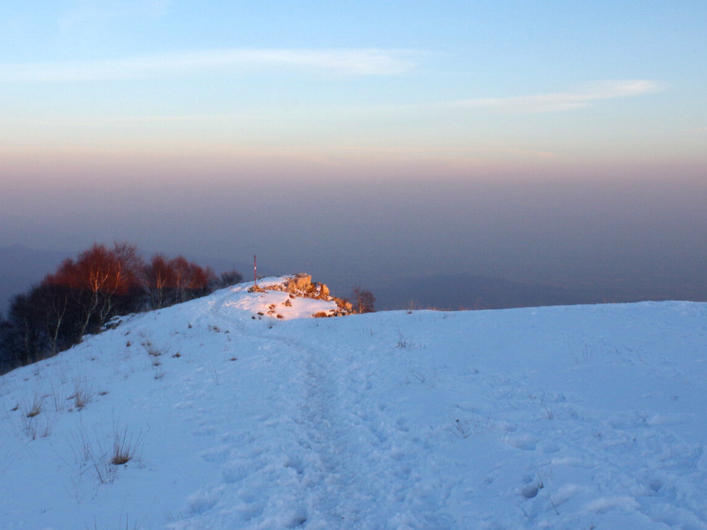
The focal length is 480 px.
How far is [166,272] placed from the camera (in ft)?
209

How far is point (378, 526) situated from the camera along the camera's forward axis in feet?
18.9

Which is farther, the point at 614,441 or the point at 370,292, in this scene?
the point at 370,292

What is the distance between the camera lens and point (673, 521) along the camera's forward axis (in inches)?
194

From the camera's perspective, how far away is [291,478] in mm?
6666

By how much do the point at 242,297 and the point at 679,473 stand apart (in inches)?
1061

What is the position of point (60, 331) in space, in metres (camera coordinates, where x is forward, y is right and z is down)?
(49.12, -32.07, 7.32)

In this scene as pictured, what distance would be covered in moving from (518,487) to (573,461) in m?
0.83

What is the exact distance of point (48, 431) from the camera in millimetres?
8756

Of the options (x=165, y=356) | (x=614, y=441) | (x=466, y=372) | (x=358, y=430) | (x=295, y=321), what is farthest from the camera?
(x=295, y=321)

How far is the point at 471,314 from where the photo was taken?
17.6m

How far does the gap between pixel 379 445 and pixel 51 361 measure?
55.7ft

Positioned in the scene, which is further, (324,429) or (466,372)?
(466,372)

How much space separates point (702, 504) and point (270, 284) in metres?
33.9

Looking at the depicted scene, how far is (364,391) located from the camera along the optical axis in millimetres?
11070

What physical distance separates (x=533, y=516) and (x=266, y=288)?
31.4 metres

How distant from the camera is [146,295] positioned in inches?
2387

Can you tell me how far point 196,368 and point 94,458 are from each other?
658 cm

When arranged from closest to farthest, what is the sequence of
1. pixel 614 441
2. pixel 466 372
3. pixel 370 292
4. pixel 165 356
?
1. pixel 614 441
2. pixel 466 372
3. pixel 165 356
4. pixel 370 292

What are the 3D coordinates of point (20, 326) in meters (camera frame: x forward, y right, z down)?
(50.89, -38.11, 7.13)

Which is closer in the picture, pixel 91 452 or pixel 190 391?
pixel 91 452

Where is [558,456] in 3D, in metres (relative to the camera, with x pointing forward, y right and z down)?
(6.47, 2.48, 2.35)

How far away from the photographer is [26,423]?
9493mm
